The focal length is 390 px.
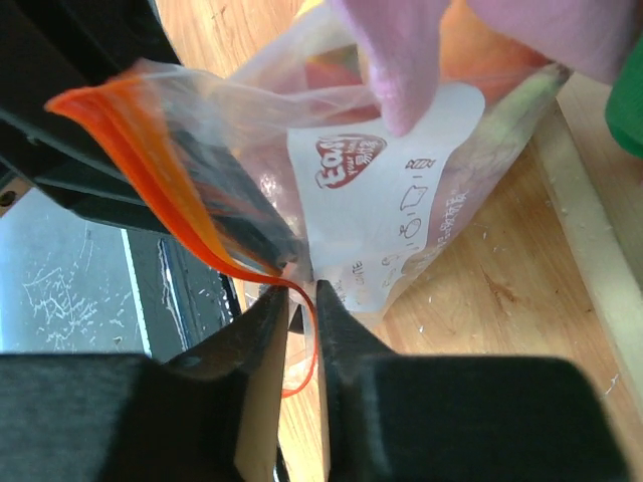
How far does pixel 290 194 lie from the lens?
0.373ft

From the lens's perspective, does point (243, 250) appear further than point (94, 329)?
No

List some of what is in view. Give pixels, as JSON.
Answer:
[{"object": "zip-top bag", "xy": [250, 91]}]

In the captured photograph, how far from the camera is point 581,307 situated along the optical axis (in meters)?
0.218

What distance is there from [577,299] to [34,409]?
0.833ft

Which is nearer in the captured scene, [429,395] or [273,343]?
[429,395]

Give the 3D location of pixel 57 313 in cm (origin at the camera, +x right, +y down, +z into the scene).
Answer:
(-34.9, 10.1, 51.7)

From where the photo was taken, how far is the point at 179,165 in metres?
0.096

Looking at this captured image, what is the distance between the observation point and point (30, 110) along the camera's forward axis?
78mm

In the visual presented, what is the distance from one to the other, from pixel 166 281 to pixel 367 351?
366 millimetres

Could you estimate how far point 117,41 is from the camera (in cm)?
8.6

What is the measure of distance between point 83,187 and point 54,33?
0.155ft

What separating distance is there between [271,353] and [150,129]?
6.0cm

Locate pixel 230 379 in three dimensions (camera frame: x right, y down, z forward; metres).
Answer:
(-0.013, 0.021, 0.057)

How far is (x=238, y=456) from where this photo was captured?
6.6 cm

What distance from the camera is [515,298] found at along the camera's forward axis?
0.236m

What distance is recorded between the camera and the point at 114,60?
0.086m

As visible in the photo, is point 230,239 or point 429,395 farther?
point 230,239
